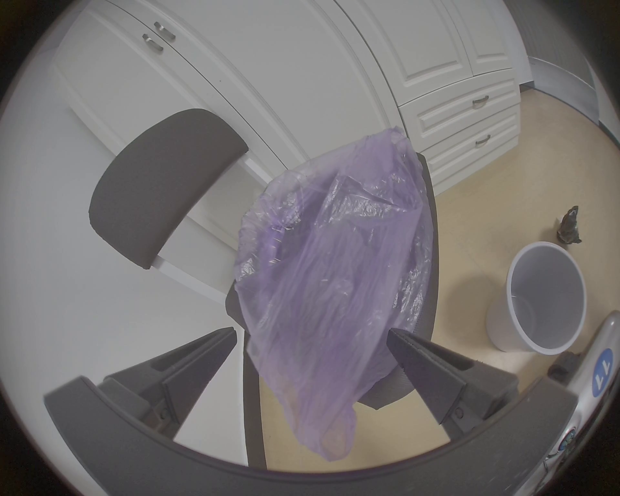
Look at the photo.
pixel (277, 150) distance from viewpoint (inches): 17.6
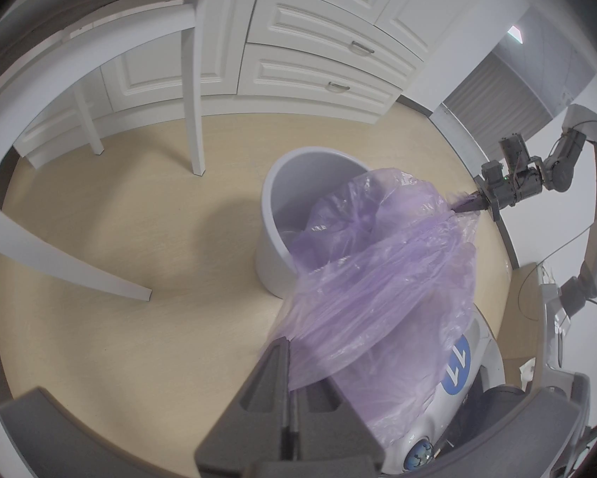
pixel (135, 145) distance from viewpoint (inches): 15.7
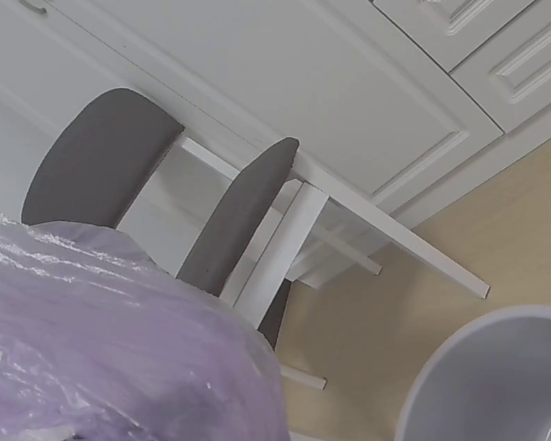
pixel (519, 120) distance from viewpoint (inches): 22.2
